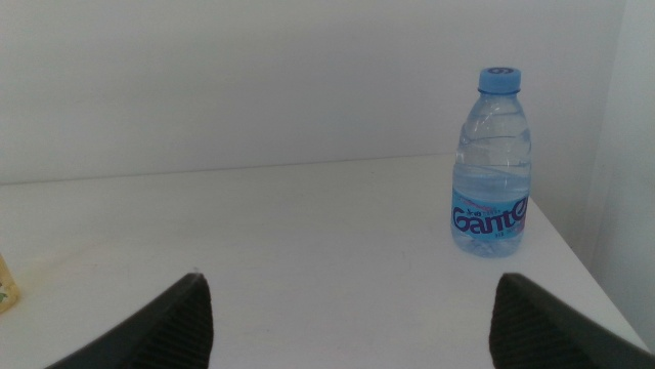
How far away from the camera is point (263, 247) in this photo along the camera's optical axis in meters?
0.455

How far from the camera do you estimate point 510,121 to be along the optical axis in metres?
0.371

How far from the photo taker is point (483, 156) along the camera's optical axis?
0.379 meters

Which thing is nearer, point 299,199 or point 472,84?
point 299,199

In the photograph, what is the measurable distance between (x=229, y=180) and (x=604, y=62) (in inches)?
19.12

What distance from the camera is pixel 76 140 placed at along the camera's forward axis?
610 mm

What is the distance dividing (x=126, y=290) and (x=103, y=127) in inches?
10.86

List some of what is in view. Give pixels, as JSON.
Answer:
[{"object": "water bottle", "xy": [491, 165]}]

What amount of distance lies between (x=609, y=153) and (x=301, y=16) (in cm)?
41.6

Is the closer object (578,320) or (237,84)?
(578,320)

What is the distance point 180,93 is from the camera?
1.902ft

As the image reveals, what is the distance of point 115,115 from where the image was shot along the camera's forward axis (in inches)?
23.34

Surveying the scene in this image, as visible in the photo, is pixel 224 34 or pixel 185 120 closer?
pixel 224 34

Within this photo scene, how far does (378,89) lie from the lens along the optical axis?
0.577m

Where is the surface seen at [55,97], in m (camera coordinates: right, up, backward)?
(-0.332, 0.111, -0.582)

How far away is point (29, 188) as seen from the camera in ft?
2.069

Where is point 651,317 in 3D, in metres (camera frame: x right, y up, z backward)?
(0.367, -0.145, -0.513)

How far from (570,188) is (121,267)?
578mm
